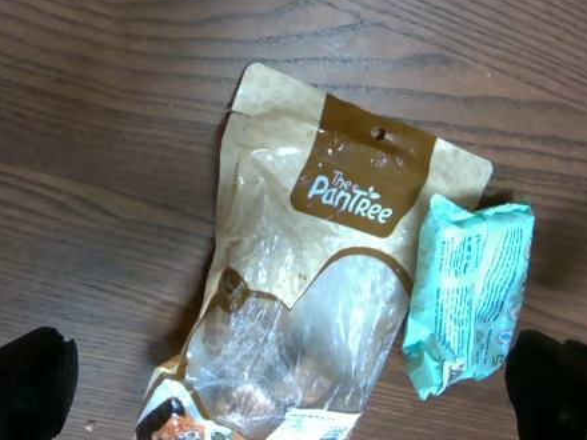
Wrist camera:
the teal-green plastic packet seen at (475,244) left or right of hand ... Right.
camera range to the teal-green plastic packet ... 22.0cm.
